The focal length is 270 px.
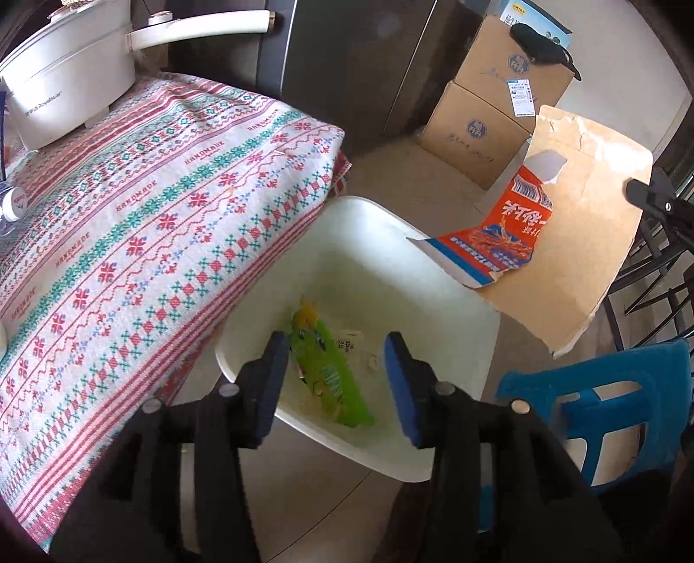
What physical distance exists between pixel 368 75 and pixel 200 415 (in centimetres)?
61.9

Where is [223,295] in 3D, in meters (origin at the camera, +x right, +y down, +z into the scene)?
(-0.068, 0.014, 0.152)

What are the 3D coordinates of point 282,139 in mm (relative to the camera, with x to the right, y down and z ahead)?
(-45, -113, 202)

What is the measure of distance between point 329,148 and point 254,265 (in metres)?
0.117

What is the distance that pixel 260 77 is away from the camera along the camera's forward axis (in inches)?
13.86

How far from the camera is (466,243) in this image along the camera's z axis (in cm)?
17.7

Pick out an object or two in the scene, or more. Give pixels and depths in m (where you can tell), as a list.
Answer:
- white pot (65, 74)
- green snack wrapper (330, 377)
- patterned cloth (143, 208): 0.159 m
- cardboard (577, 225)
- white bin (438, 277): 0.294 m
- blue plastic stool (607, 399)

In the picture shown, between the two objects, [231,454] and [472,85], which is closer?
[231,454]

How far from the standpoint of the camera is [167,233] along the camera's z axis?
0.154 m

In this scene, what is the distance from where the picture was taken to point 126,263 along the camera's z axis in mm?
138

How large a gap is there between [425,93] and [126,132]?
89.0 cm

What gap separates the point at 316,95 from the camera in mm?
409

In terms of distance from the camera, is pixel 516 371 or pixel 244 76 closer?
pixel 244 76

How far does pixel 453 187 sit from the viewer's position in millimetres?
816

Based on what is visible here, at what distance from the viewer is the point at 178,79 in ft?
0.908

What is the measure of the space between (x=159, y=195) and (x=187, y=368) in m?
0.130

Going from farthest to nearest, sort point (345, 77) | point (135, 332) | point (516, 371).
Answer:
point (516, 371)
point (345, 77)
point (135, 332)

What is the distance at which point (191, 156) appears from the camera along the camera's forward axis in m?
0.192
